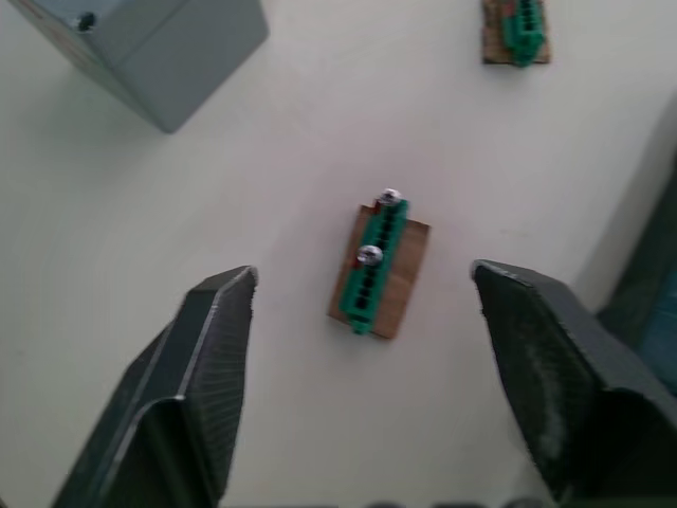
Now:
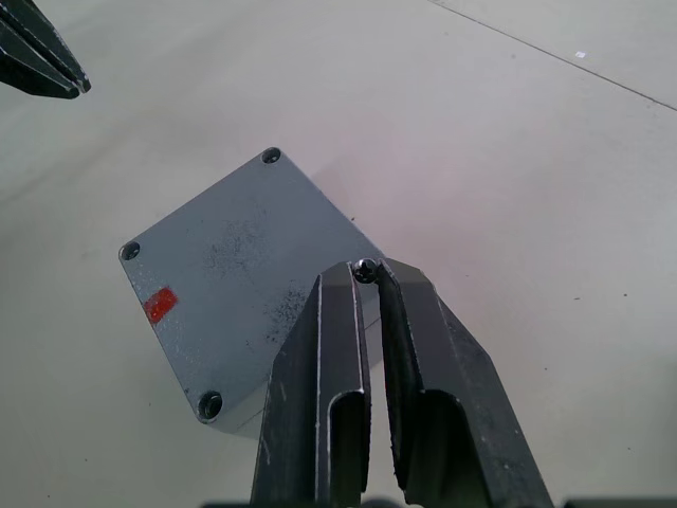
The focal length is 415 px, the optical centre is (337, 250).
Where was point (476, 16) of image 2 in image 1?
out of view
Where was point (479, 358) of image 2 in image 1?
on the gripper
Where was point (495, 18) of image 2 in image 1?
out of view
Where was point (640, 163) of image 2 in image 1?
out of view
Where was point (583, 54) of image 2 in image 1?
out of view
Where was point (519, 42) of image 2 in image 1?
out of view
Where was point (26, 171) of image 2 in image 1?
out of view
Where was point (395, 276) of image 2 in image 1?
on the gripper
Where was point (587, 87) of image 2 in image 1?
out of view
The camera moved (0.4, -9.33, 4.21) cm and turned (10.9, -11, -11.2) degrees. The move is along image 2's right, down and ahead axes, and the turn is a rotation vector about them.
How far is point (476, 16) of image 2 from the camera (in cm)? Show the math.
Match in image 1: out of view, so can't triangulate
Depth ≈ 27.3 cm
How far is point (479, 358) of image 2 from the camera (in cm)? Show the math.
Match in image 1: it moves with the camera, so can't triangulate
Depth ≈ 6.7 cm
